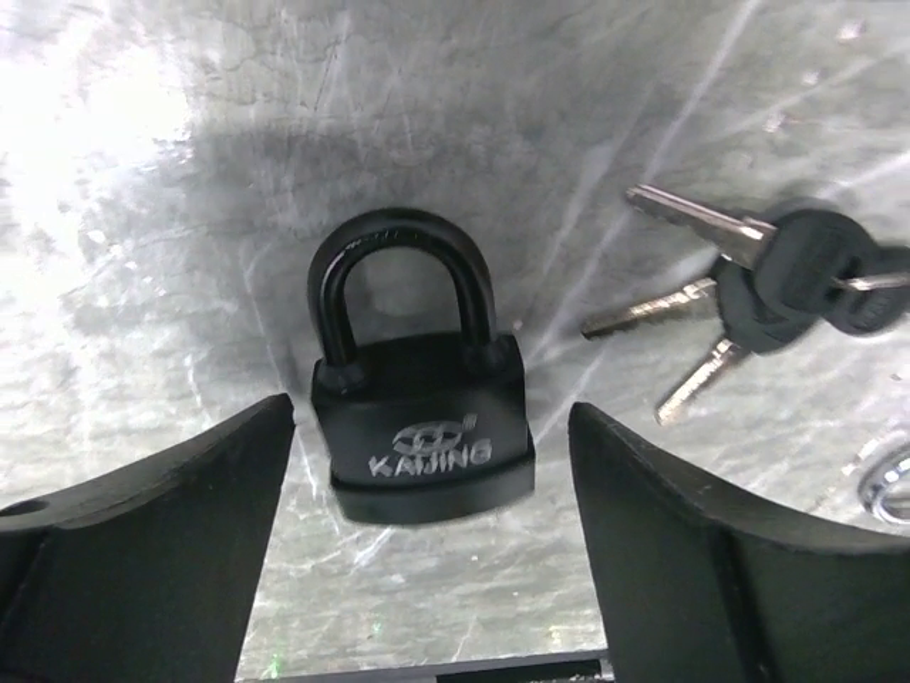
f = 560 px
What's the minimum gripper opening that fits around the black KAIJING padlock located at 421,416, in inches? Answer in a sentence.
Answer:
To fit around the black KAIJING padlock located at 421,416, the fingers should spread 2.0 in.
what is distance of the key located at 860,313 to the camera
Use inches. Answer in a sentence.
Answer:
In this image, the depth of the key located at 860,313 is roughly 6.2 in.
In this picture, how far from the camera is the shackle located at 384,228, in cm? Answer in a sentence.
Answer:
The depth of the shackle located at 384,228 is 11.4 cm.
